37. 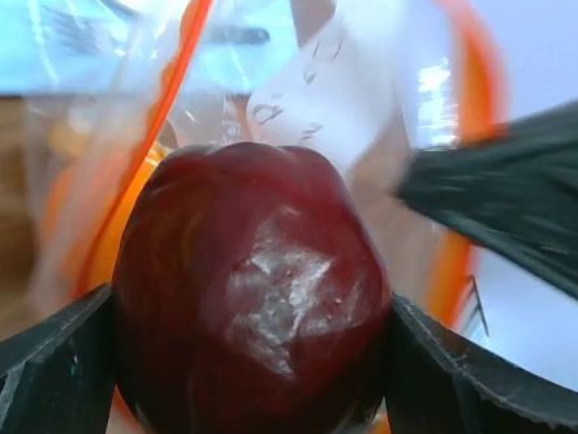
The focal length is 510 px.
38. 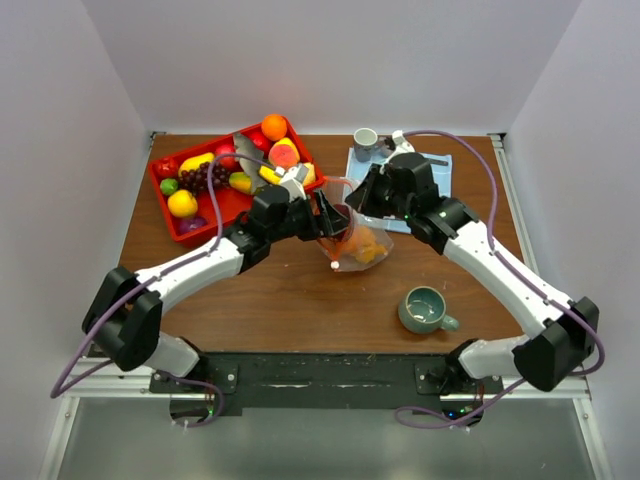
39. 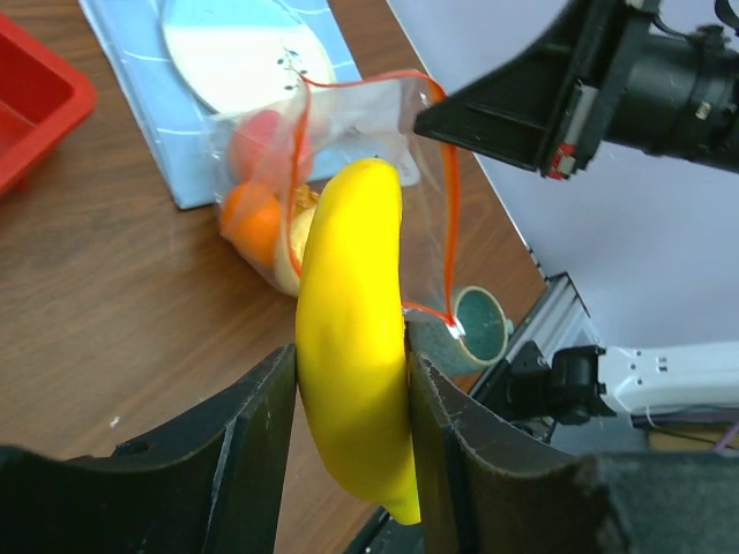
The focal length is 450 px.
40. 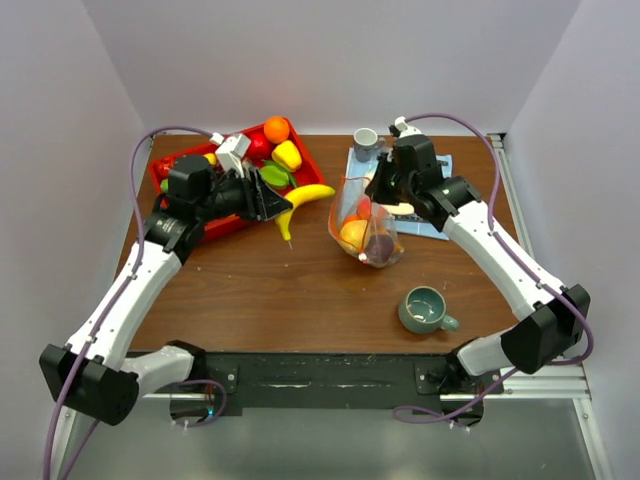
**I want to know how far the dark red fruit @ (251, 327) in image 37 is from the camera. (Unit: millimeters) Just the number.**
105

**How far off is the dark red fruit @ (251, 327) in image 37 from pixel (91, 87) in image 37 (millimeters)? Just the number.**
266

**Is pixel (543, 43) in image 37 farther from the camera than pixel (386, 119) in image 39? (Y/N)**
Y.

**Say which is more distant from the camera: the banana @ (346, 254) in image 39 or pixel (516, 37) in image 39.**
pixel (516, 37) in image 39

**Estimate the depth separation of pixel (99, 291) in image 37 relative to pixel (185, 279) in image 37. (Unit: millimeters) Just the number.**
24

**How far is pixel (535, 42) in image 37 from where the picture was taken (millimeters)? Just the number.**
592

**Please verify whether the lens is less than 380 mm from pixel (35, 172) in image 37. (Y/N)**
Y.

